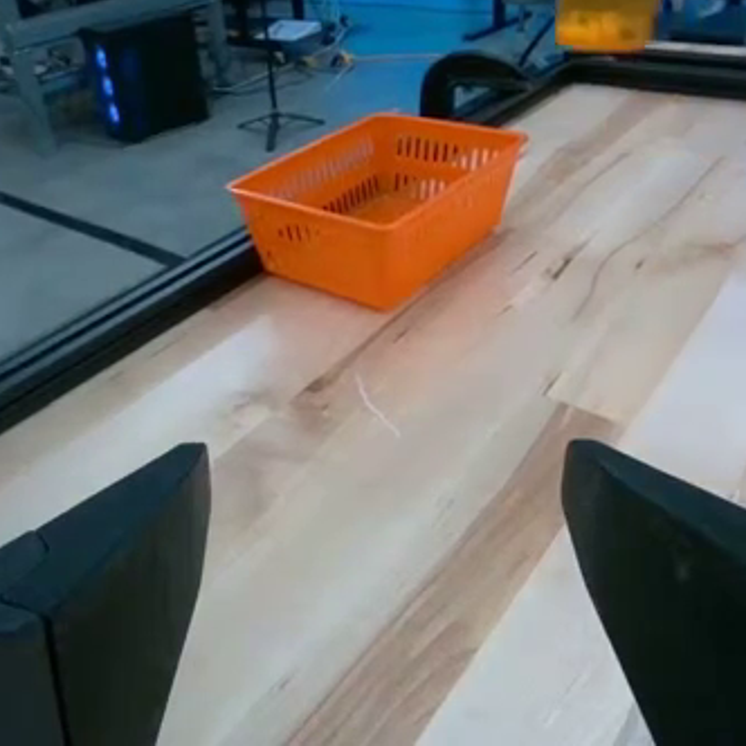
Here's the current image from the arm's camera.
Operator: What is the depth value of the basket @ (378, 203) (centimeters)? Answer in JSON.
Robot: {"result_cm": 49.4}
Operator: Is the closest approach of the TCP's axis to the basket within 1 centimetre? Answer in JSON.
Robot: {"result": false}
